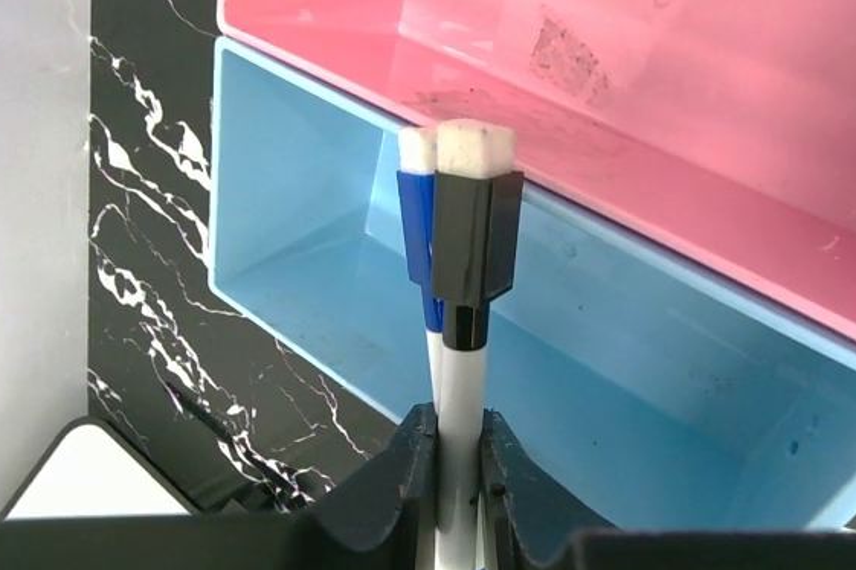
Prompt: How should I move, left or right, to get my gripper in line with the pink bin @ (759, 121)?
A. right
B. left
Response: A

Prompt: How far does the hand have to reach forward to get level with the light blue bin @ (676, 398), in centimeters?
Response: 2.6 cm

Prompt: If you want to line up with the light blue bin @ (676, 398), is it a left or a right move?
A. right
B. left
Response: A

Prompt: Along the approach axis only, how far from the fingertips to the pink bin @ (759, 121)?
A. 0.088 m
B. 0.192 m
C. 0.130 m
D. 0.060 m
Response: D

